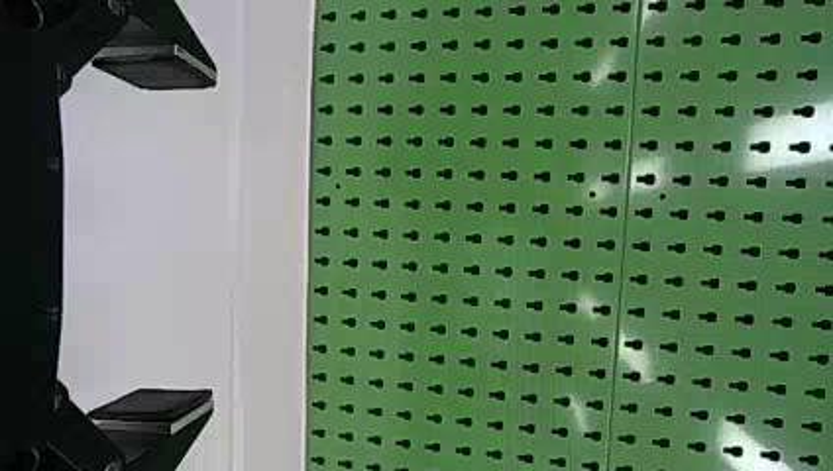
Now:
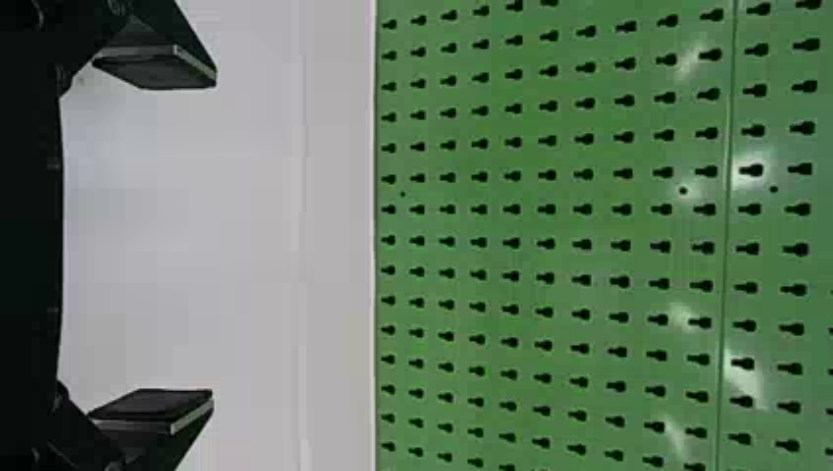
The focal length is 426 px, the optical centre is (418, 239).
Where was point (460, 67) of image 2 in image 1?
[398, 66]
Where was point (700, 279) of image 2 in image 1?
[603, 272]
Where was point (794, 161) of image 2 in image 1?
[678, 173]
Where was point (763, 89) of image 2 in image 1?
[656, 110]
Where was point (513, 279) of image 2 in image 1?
[442, 271]
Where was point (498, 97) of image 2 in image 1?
[432, 97]
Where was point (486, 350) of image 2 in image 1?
[415, 337]
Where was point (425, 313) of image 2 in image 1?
[358, 302]
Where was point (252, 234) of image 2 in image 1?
[187, 223]
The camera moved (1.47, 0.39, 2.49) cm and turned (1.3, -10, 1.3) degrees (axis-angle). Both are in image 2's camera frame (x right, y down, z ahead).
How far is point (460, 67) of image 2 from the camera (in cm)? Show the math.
Same point in image 1: (398, 66)
Lens distortion: small
Corrected for the turn = (398, 66) rotated by (-1.3, 10, -1.3) degrees = (469, 76)
Shift in x = 469 − 460 = 9 px, too small to triangulate
Depth by eye ≈ 65.2 cm
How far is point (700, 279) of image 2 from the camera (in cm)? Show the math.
Same point in image 1: (603, 272)
Lens distortion: small
Corrected for the turn = (603, 272) rotated by (-1.3, 10, -1.3) degrees = (701, 280)
Shift in x = 701 − 700 = 1 px, too small to triangulate
Depth by eye ≈ 55.7 cm
